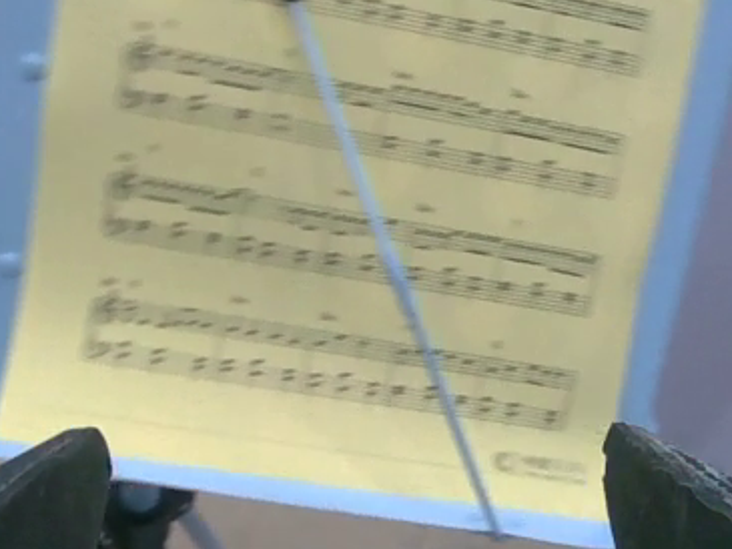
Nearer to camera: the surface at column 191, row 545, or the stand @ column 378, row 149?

The stand @ column 378, row 149, by the look of it.

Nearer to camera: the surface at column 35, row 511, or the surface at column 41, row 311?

The surface at column 35, row 511, by the look of it.

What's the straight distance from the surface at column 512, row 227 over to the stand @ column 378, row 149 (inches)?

Estimated: 2.0 inches.

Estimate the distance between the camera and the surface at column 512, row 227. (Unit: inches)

Looks like 11.5 inches.

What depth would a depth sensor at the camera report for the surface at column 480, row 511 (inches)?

About 11.1 inches.

